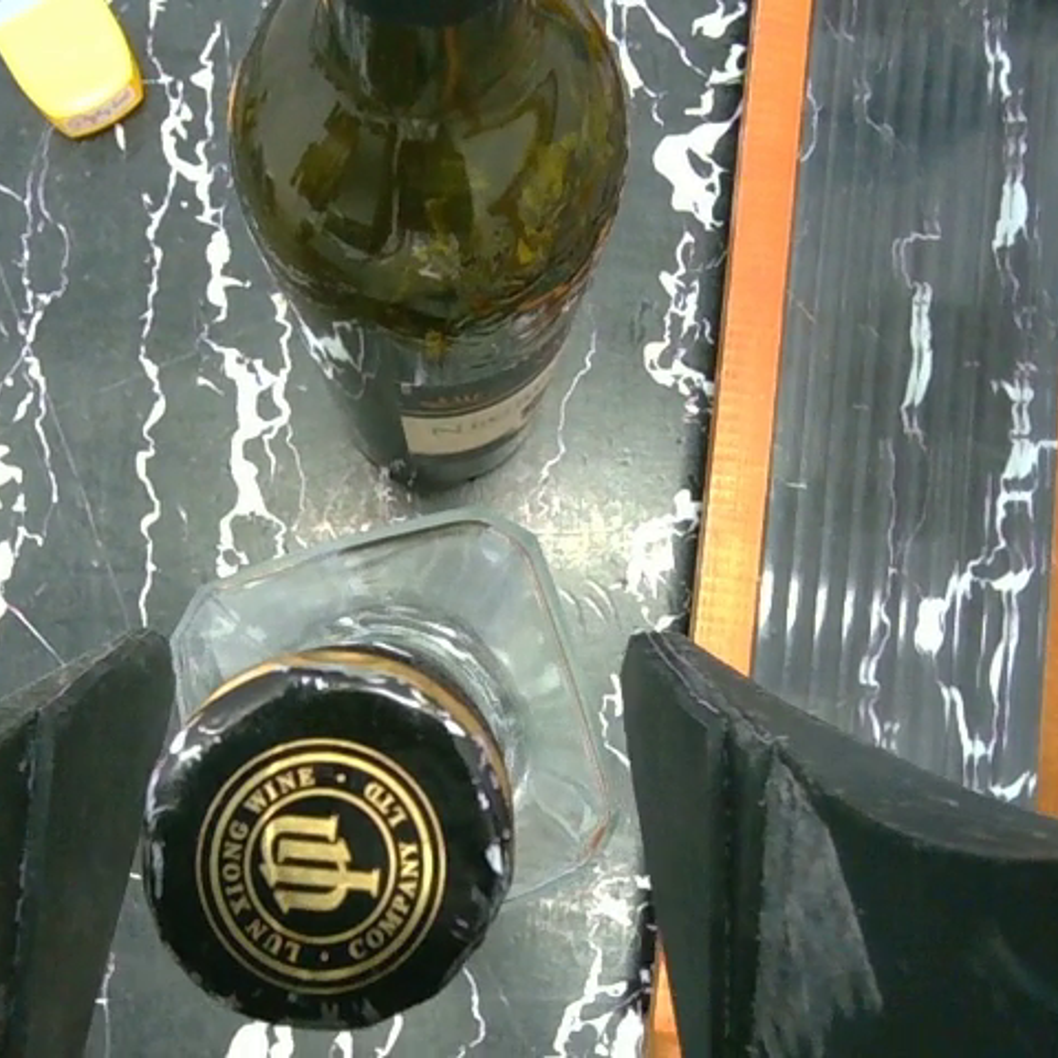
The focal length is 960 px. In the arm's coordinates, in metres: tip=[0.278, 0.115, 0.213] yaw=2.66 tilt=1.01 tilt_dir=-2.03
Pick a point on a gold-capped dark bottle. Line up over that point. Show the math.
Gold-capped dark bottle: pixel (327, 843)
Where the gripper would land: (398, 651)
Offset right in the picture ≈ -0.007 m
Offset up in the picture ≈ -0.024 m
Picture right, in the arm's axes = (cos(yaw), sin(yaw)) = (cos(2.66), sin(2.66)) = (-0.886, 0.463)
Picture up, in the arm's axes = (-sin(yaw), cos(yaw)) = (-0.463, -0.886)
Move = offset right × picture right + offset up × picture up = -0.007 × (-0.886, 0.463) + (-0.024) × (-0.463, -0.886) = (0.017, 0.018) m
New position = tip + move = (0.278, 0.115) + (0.017, 0.018) = (0.295, 0.133) m
Distance to move = √(0.017² + 0.018²) = 0.025 m
Already lined up (within 0.02 m)? 0.025 ≥ 0.02, so no
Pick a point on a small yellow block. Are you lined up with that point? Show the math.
Small yellow block: pixel (60, 42)
Where the gripper would land: (398, 651)
Offset right in the picture ≈ -0.138 m
Offset up in the picture ≈ 0.228 m
Picture right, in the arm's axes = (cos(yaw), sin(yaw)) = (cos(2.66), sin(2.66)) = (-0.886, 0.463)
Picture up, in the arm's axes = (-sin(yaw), cos(yaw)) = (-0.463, -0.886)
Move = offset right × picture right + offset up × picture up = -0.138 × (-0.886, 0.463) + 0.228 × (-0.463, -0.886) = (0.017, -0.266) m
New position = tip + move = (0.278, 0.115) + (0.017, -0.266) = (0.295, -0.151) m
Distance to move = √(0.017² + (-0.266)²) = 0.267 m
Lined up (within 0.02 m)? 0.267 ≥ 0.02, so no
